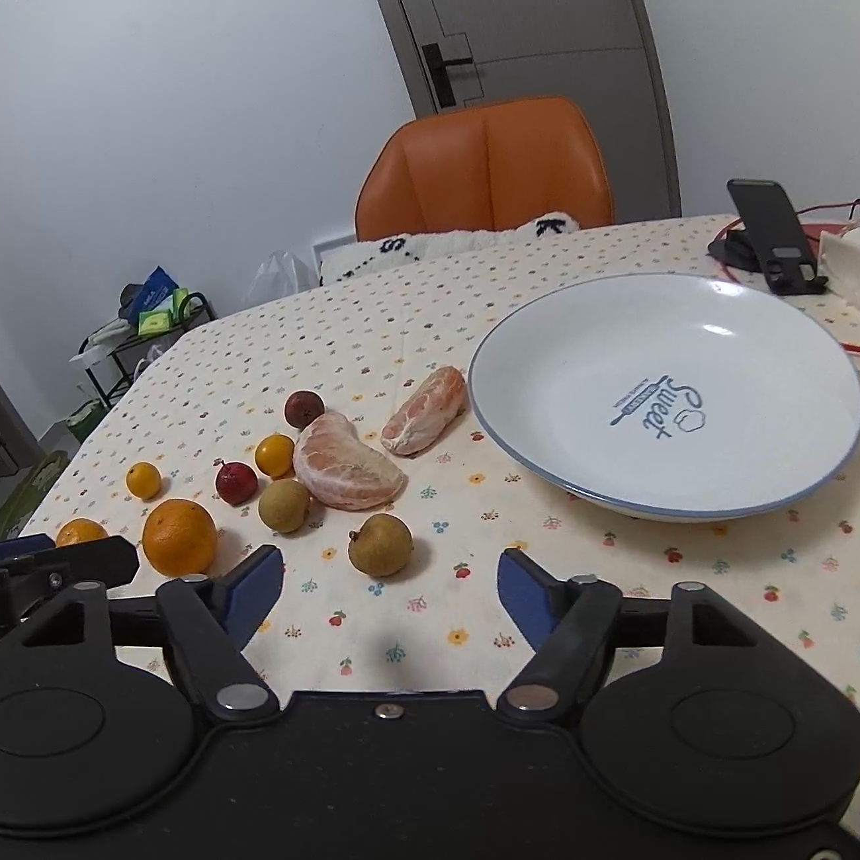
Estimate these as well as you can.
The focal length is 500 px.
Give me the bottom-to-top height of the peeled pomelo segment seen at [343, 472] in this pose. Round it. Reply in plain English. Its top is 2 centimetres up.
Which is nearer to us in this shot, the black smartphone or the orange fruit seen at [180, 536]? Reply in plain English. The orange fruit, it seems.
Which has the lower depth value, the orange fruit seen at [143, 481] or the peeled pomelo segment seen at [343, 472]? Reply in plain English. The peeled pomelo segment is nearer the lens.
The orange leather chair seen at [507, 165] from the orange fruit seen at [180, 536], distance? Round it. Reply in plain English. They're about 79 centimetres apart.
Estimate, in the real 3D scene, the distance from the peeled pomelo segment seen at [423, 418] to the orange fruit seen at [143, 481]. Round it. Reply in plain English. Estimated: 20 centimetres.
